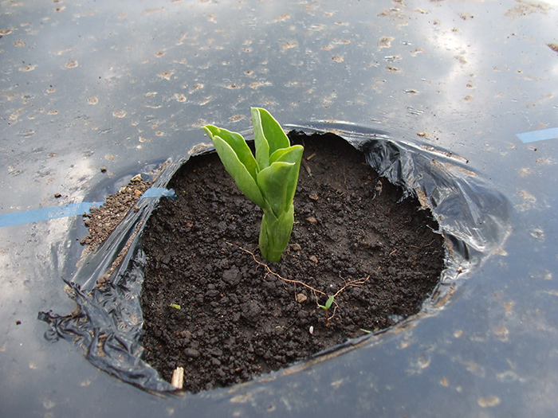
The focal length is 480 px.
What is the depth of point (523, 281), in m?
0.17
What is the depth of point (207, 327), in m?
0.17
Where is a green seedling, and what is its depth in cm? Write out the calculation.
Position in the image: (264, 176)
Endpoints: (251, 109), (280, 259)
Span in pixels = √((280 - 251)² + (259 - 109)²) = 153 px
Physical span ≈ 5.0 cm
Distance = focal length × physical span / span in pixels = 480 × 5.0 / 153 = 15.7 cm
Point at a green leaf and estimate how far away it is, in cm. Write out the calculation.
Position in the image: (238, 172)
Endpoints: (214, 136), (263, 207)
Span in pixels = √((263 - 214)² + (207 - 136)²) = 86 px
Physical span ≈ 2.8 cm
Distance = focal length × physical span / span in pixels = 480 × 2.8 / 86 = 15.6 cm
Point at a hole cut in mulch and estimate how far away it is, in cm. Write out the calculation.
Position in the image: (290, 290)
Endpoints: (144, 309), (434, 220)
Span in pixels = √((434 - 144)² + (309 - 220)²) = 303 px
Physical span ≈ 12.0 cm
Distance = focal length × physical span / span in pixels = 480 × 12.0 / 303 = 19.0 cm
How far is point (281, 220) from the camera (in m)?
0.17
